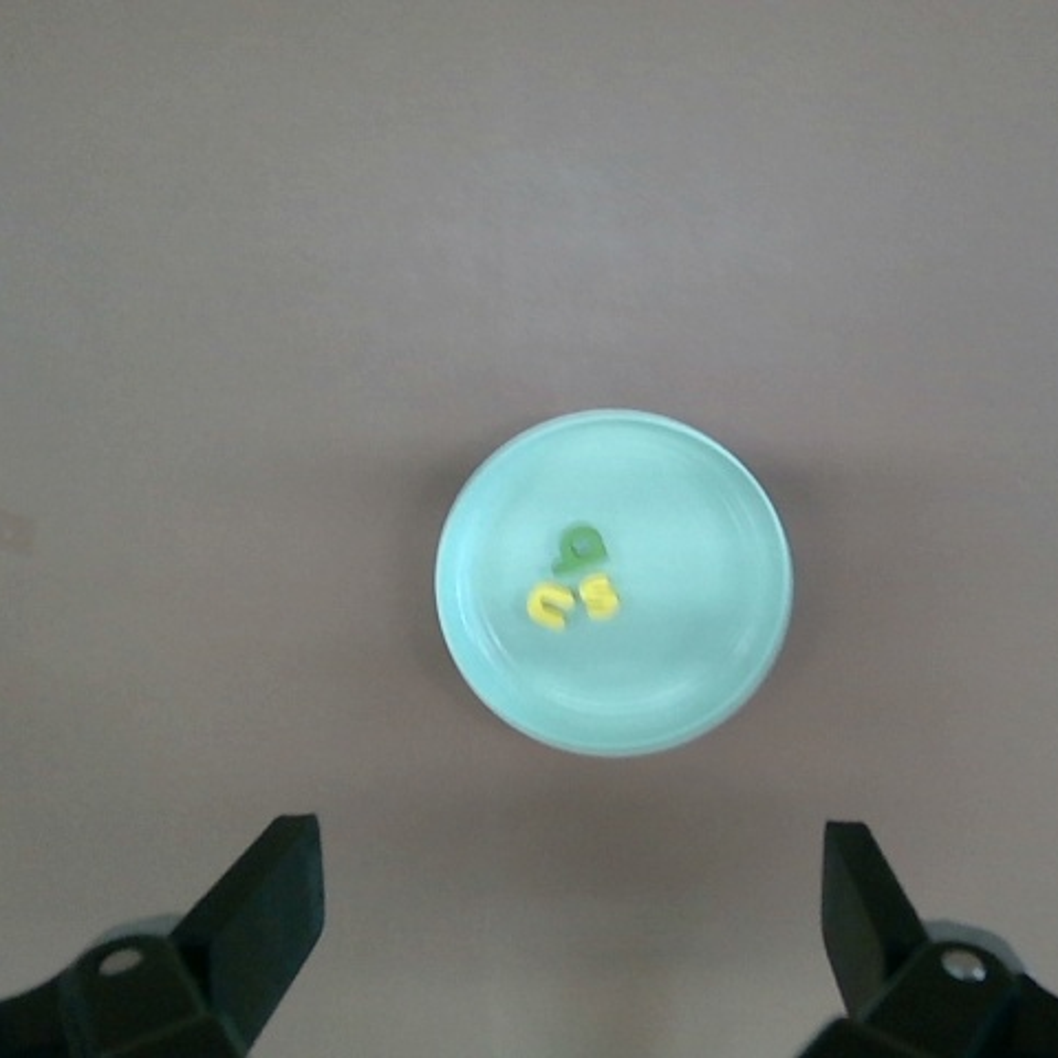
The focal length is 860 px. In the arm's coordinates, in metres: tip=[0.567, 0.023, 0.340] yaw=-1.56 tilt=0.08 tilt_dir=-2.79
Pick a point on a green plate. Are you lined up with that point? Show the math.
Green plate: at (677, 644)
Going straight down, the gripper lands at: (597, 524)
Offset right in the picture: about 0.046 m
Offset up in the picture: about -0.075 m
Picture right, in the arm's axes = (cos(yaw), sin(yaw)) = (cos(-1.56), sin(-1.56)) = (0.011, -1.000)
Picture up, in the arm's axes = (-sin(yaw), cos(yaw)) = (1.000, 0.011)
Move = offset right * picture right + offset up * picture up = 0.046 * (0.011, -1.000) + (-0.075) * (1.000, 0.011) = (-0.074, -0.047) m
New position = tip + move = (0.567, 0.023) + (-0.074, -0.047) = (0.493, -0.024) m
Length of the move = sqrt((-0.074)^2 + (-0.047)^2) = 0.088 m
Lined up (within 0.02 m)? 0.088 >= 0.02, so no
